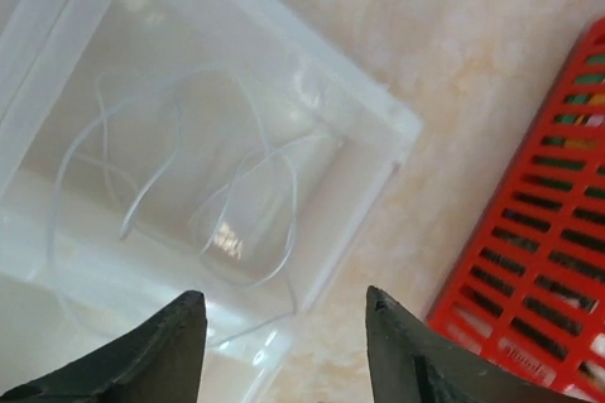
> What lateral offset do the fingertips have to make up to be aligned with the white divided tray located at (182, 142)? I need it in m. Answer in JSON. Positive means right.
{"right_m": -0.053}
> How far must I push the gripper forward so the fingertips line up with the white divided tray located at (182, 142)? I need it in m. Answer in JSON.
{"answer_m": 0.121}
